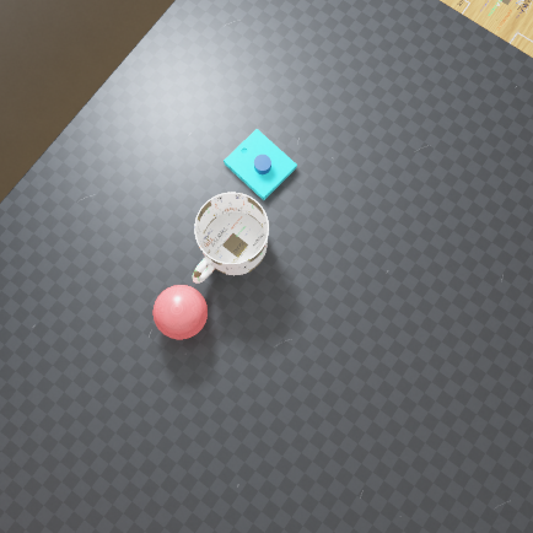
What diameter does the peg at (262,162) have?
2.3 cm

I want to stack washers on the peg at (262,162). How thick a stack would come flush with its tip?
1.6 cm

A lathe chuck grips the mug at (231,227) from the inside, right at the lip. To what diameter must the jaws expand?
8.6 cm

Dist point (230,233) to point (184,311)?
13.2 cm

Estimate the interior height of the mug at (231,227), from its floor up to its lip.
7.6 cm

